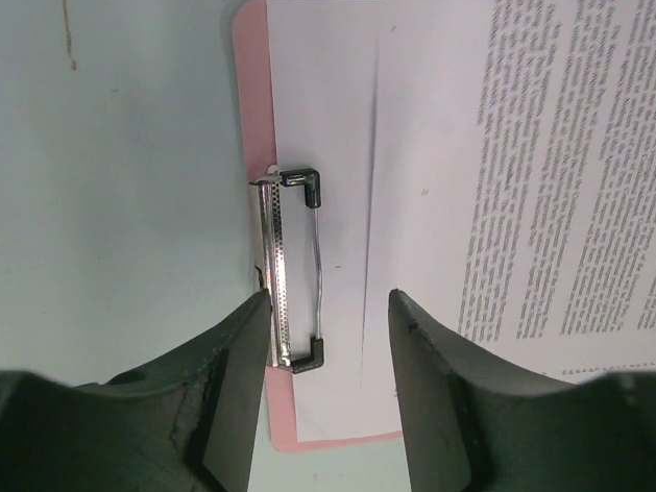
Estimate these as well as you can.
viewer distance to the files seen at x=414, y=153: 6.8 in
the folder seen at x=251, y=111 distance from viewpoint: 6.3 in
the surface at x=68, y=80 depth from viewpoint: 5.9 in
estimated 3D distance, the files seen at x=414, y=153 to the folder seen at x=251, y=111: 2.7 in
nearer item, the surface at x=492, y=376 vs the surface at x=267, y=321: the surface at x=492, y=376
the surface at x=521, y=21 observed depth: 6.3 in
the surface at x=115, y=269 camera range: 6.9 in
